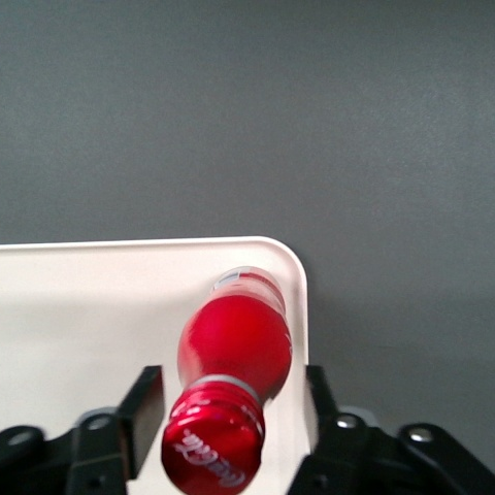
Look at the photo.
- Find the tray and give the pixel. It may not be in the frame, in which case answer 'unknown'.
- (42, 309)
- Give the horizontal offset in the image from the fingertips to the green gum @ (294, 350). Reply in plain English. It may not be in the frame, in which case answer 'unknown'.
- unknown
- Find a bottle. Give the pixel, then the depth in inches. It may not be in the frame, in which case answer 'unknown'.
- (233, 347), 6.1 inches
